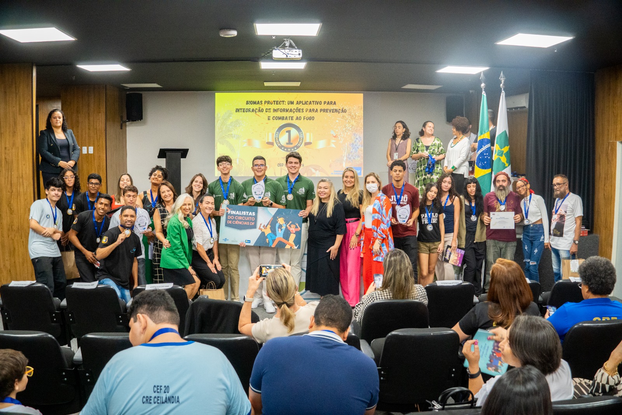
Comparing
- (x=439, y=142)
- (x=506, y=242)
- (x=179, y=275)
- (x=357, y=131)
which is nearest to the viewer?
(x=179, y=275)

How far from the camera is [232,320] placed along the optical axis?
10.3ft

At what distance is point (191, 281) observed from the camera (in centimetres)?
495

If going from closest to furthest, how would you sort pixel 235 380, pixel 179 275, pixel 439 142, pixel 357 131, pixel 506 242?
pixel 235 380, pixel 179 275, pixel 506 242, pixel 439 142, pixel 357 131

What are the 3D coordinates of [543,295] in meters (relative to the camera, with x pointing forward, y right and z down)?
(4.22, 2.05, 0.78)

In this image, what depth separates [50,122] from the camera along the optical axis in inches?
261

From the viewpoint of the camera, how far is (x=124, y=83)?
9383 mm

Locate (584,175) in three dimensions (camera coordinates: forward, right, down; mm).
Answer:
(7352, 4215, -494)

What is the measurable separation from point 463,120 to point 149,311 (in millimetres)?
6994

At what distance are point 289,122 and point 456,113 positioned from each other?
3721mm

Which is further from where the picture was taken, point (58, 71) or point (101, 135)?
point (101, 135)

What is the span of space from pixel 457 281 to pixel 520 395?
2.60 m

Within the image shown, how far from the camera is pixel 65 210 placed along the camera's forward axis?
5.87 metres

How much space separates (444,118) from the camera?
1096 cm

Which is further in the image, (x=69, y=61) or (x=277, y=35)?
(x=69, y=61)

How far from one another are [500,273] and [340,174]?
7.99m

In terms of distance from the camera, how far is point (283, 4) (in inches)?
179

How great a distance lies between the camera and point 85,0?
14.2ft

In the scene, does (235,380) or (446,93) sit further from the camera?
(446,93)

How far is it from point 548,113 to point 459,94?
3526 millimetres

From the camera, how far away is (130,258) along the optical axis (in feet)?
15.6

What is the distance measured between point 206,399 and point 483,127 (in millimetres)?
6491

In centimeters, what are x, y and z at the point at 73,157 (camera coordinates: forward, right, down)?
(671, -333, -70)
